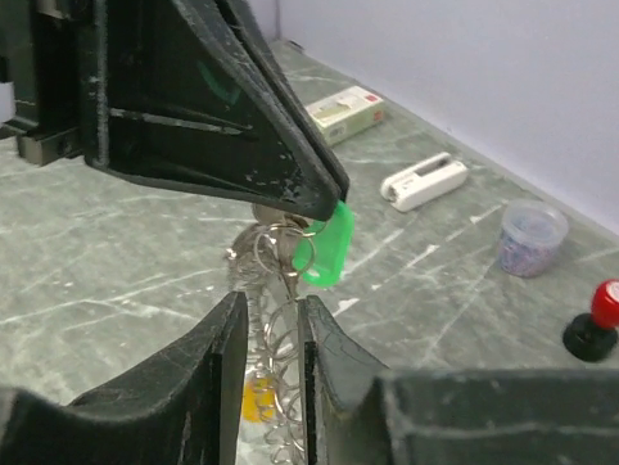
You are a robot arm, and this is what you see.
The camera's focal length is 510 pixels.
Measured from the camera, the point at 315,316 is 12cm away.
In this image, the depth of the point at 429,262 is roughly 53cm.
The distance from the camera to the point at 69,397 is 42cm.
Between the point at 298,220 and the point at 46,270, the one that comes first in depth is the point at 298,220.
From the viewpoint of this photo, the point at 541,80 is 58cm away.
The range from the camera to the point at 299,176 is 17cm.
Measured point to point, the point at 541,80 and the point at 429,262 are 25cm apart.
